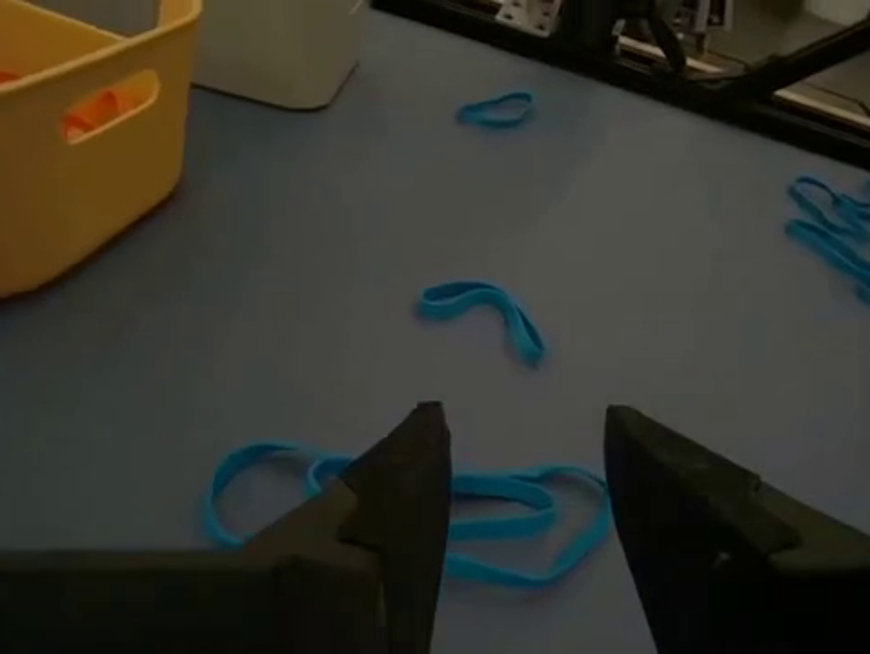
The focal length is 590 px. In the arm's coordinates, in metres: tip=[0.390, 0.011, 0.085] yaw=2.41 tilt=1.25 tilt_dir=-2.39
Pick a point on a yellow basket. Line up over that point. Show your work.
Yellow basket: pixel (15, 197)
Going straight down, the gripper lands at: (438, 635)
Error right in the picture ≈ -0.146 m
Error up in the picture ≈ 0.089 m
Picture right, in the arm's axes = (cos(yaw), sin(yaw)) = (cos(2.41), sin(2.41)) = (-0.744, 0.668)
Picture up, in the arm's axes = (-sin(yaw), cos(yaw)) = (-0.668, -0.744)
Move = error right · picture right + error up · picture up = -0.146 · (-0.744, 0.668) + 0.089 · (-0.668, -0.744) = (0.049, -0.164) m
New position = tip + move = (0.390, 0.011) + (0.049, -0.164) = (0.439, -0.153) m
Length of the move = √(0.049² + (-0.164)²) = 0.171 m
Already lined up (within 0.02 m)? 0.171 ≥ 0.02, so no
